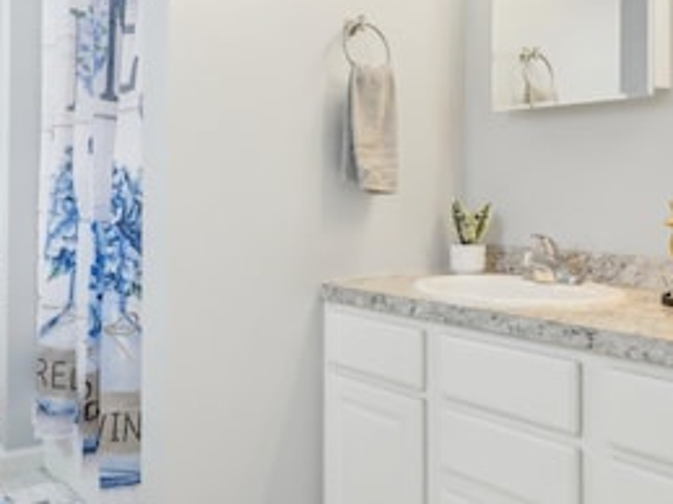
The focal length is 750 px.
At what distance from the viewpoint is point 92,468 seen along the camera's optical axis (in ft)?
8.11

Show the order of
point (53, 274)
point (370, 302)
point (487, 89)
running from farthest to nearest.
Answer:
point (53, 274), point (487, 89), point (370, 302)

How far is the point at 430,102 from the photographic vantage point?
2160mm

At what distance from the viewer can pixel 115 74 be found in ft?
7.58

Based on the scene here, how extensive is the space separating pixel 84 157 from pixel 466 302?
1384 mm

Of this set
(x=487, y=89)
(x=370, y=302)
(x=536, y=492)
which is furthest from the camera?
(x=487, y=89)

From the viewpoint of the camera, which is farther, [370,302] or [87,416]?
[87,416]

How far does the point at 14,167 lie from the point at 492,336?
2.08 m

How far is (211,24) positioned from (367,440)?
1.04 m

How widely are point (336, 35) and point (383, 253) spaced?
1.95 feet

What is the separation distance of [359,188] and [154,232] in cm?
55

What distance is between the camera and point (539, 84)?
79.9 inches

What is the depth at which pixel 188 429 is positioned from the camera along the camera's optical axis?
173 centimetres

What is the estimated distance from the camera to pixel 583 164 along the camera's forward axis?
6.51ft

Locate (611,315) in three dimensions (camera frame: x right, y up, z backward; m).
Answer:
(0.52, -0.12, -1.47)

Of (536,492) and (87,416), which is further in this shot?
(87,416)

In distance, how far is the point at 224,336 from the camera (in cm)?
177

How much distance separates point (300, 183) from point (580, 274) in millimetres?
759

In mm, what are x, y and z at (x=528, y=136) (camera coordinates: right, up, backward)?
(530, 327, -2098)

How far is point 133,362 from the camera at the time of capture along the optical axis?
2174mm

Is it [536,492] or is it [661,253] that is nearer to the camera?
[536,492]

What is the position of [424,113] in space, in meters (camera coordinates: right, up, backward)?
(0.25, 0.40, -2.15)

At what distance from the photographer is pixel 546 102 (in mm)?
2007
